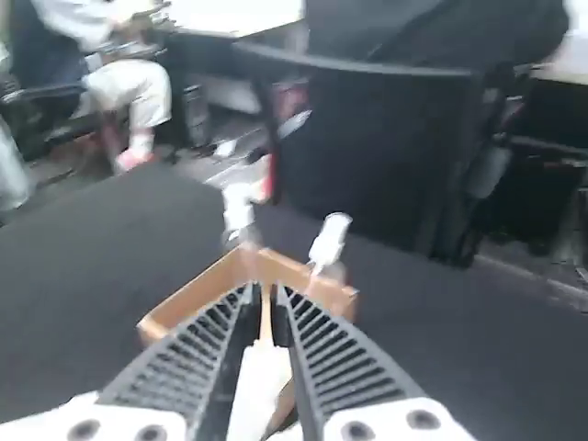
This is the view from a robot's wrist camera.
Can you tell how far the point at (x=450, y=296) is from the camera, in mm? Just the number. 442
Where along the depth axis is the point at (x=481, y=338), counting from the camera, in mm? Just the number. 401
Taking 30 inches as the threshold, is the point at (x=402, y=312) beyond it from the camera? no
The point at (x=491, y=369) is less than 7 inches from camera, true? no
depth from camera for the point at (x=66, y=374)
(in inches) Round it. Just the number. 15
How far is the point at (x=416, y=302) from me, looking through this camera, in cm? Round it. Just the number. 44
